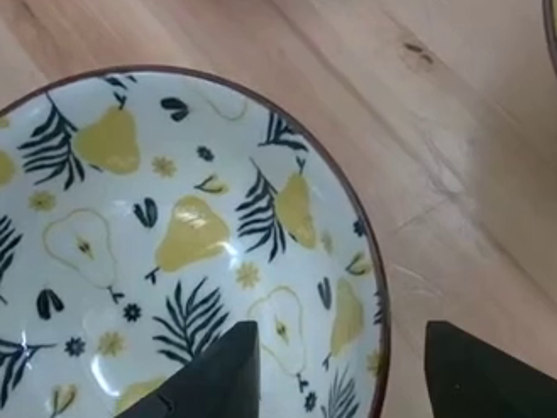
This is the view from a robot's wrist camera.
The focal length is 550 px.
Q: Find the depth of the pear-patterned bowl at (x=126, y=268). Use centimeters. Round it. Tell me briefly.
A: The distance from the camera to the pear-patterned bowl at (x=126, y=268) is 16 cm.
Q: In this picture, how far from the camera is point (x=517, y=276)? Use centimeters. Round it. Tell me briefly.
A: Looking through the camera, point (x=517, y=276) is about 15 cm away.
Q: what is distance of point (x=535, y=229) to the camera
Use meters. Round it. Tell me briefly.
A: The range from the camera to point (x=535, y=229) is 0.15 m.
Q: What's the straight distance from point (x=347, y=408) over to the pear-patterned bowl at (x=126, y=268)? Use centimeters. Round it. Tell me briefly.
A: The vector from point (x=347, y=408) to the pear-patterned bowl at (x=126, y=268) has a length of 8 cm.
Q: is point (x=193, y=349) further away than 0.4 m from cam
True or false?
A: false
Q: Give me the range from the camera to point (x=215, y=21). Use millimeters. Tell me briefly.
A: Point (x=215, y=21) has a depth from the camera of 189 mm.
